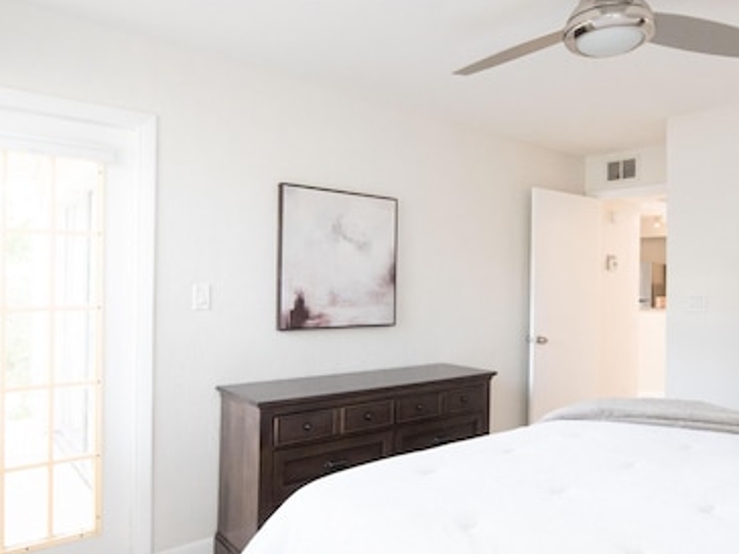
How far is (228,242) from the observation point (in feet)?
9.34

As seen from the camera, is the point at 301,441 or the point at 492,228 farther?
the point at 492,228

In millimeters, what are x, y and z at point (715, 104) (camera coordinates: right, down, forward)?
(2043, -1016, 3172)

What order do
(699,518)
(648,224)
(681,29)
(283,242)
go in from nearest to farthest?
1. (699,518)
2. (681,29)
3. (283,242)
4. (648,224)

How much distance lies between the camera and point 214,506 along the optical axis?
2.81m

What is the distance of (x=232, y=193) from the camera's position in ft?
9.35

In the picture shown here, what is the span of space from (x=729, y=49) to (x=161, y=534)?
2988 millimetres

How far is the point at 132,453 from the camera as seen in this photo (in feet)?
8.63

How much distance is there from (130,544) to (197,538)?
0.29 meters

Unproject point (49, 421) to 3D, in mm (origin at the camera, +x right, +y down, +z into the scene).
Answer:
(-1314, 598, 2497)

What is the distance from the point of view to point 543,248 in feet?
13.1

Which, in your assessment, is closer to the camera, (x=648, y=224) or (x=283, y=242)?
(x=283, y=242)

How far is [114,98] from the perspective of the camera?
2.56 m

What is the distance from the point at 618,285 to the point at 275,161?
3.19 metres

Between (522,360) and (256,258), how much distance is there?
2.18 meters

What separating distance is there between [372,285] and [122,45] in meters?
1.68

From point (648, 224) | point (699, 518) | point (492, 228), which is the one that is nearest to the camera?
point (699, 518)

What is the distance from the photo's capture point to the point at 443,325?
3682 millimetres

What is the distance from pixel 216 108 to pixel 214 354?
118 centimetres

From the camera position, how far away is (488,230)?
3909 millimetres

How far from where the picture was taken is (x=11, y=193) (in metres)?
2.41

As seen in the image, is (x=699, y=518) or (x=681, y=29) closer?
(x=699, y=518)

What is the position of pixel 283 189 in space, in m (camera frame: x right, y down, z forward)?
(-0.43, -0.45, 2.97)
